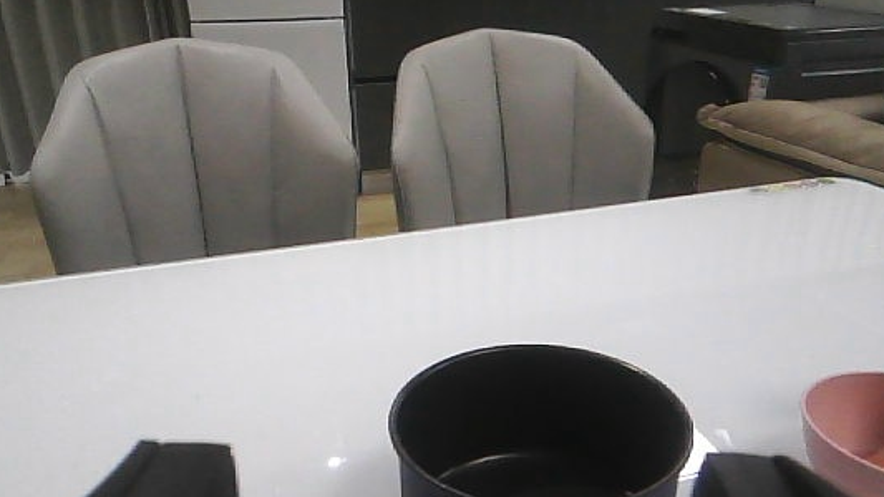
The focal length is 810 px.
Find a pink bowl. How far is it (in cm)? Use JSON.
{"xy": [856, 413], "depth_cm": 54.7}
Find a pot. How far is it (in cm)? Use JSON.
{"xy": [543, 454], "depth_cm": 55.3}
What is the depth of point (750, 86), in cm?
205.6
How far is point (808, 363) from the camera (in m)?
0.683
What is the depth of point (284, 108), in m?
1.315
